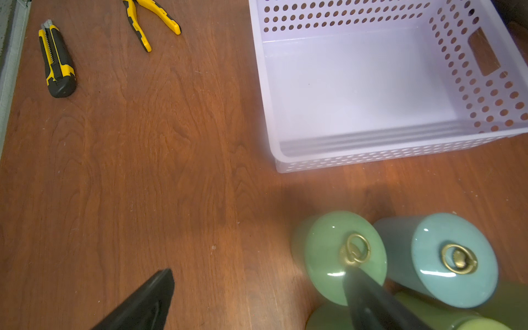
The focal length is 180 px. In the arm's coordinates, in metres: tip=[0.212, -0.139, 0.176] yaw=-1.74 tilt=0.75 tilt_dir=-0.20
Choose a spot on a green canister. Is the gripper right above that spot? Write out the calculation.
Green canister: at (336, 241)
Spot straight below the gripper: (257, 243)
Error right in the image ≈ 0.072 m
Error up in the image ≈ 0.009 m
Image right, in the arm's axes = (cos(yaw), sin(yaw)) = (cos(-1.74), sin(-1.74)) = (-0.168, -0.986)
Image up, in the arm's axes = (-sin(yaw), cos(yaw)) = (0.986, -0.168)
Move = error right * image right + error up * image up = 0.072 * (-0.168, -0.986) + 0.009 * (0.986, -0.168) = (-0.003, -0.073) m
Target = tip + move = (0.212, -0.139) + (-0.003, -0.073) = (0.209, -0.212) m
Distance to move = sqrt((-0.003)^2 + (-0.073)^2) = 0.073 m
Lined up (within 0.02 m)? 0.073 >= 0.02, so no
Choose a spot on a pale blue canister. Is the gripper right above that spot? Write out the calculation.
Pale blue canister: at (440, 255)
Spot straight below the gripper: (257, 243)
Error right in the image ≈ 0.168 m
Error up in the image ≈ -0.002 m
Image right, in the arm's axes = (cos(yaw), sin(yaw)) = (cos(-1.74), sin(-1.74)) = (-0.168, -0.986)
Image up, in the arm's axes = (-sin(yaw), cos(yaw)) = (0.986, -0.168)
Move = error right * image right + error up * image up = 0.168 * (-0.168, -0.986) + (-0.002) * (0.986, -0.168) = (-0.030, -0.165) m
Target = tip + move = (0.212, -0.139) + (-0.030, -0.165) = (0.182, -0.304) m
Distance to move = sqrt((-0.030)^2 + (-0.165)^2) = 0.168 m
Lined up (within 0.02 m)? 0.168 >= 0.02, so no
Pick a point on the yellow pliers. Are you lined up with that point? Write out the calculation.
Yellow pliers: at (173, 24)
Spot straight below the gripper: (257, 243)
Error right in the image ≈ -0.152 m
Error up in the image ≈ 0.347 m
Image right, in the arm's axes = (cos(yaw), sin(yaw)) = (cos(-1.74), sin(-1.74)) = (-0.168, -0.986)
Image up, in the arm's axes = (-sin(yaw), cos(yaw)) = (0.986, -0.168)
Move = error right * image right + error up * image up = -0.152 * (-0.168, -0.986) + 0.347 * (0.986, -0.168) = (0.368, 0.092) m
Target = tip + move = (0.212, -0.139) + (0.368, 0.092) = (0.580, -0.047) m
Distance to move = sqrt(0.368^2 + 0.092^2) = 0.379 m
Lined up (within 0.02 m)? 0.379 >= 0.02, so no
